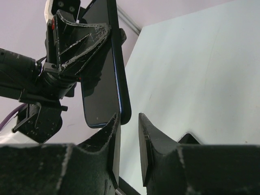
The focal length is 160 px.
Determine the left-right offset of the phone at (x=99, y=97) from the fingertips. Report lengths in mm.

Estimate: 34 mm left.

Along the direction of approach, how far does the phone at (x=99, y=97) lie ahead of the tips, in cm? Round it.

3 cm in the pointing direction.

